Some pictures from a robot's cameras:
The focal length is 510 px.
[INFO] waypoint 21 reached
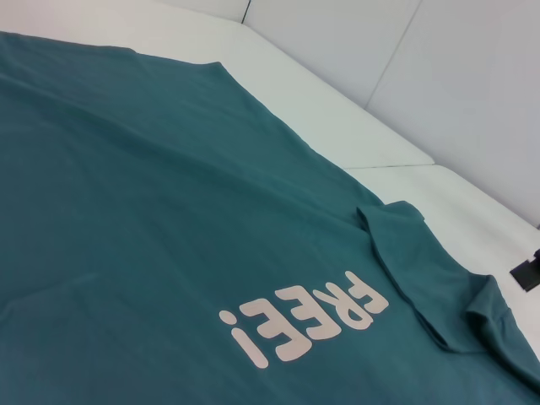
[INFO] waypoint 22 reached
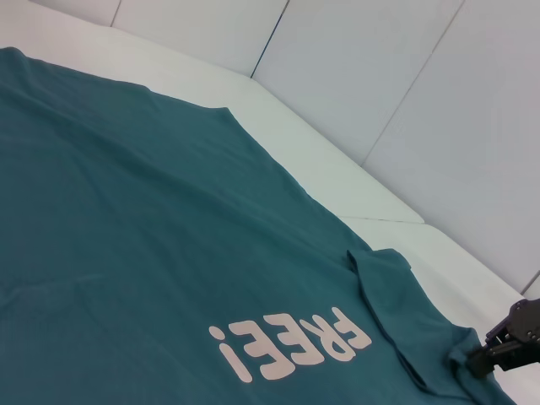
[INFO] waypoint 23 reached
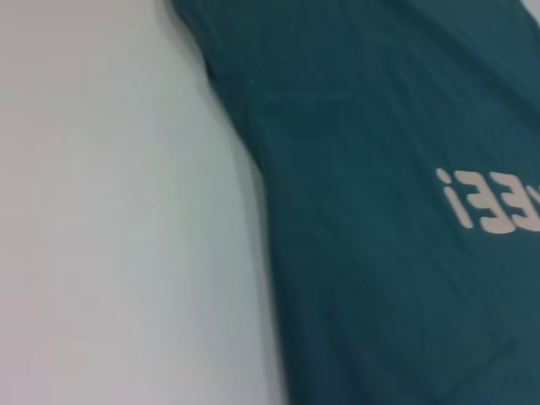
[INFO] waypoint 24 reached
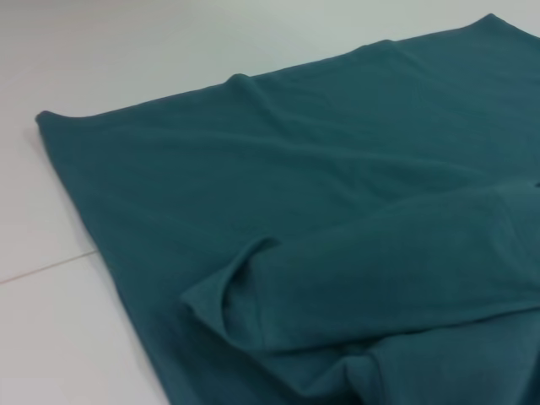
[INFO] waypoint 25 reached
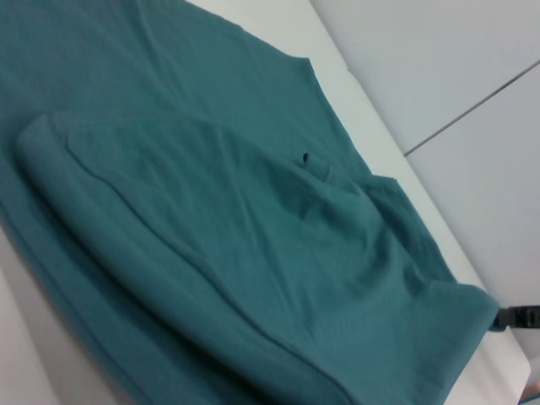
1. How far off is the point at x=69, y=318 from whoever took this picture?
About 26.1 centimetres
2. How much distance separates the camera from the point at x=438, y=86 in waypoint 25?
About 90.6 centimetres
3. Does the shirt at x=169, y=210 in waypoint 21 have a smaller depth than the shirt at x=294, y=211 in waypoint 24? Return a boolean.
False
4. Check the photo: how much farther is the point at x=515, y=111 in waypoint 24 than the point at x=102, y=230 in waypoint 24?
About 11.7 centimetres
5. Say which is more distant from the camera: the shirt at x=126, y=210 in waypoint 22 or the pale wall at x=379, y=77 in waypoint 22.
The pale wall
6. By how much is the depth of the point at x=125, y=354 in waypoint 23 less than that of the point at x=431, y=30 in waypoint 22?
76.7 centimetres
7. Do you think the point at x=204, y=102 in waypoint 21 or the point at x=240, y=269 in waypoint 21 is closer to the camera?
The point at x=240, y=269 in waypoint 21
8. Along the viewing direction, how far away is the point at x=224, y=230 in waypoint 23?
About 25.9 centimetres
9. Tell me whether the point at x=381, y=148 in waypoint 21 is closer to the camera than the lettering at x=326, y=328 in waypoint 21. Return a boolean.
False
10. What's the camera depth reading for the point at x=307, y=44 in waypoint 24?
About 57.4 centimetres
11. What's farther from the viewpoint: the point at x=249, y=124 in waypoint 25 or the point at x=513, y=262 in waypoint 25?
The point at x=513, y=262 in waypoint 25
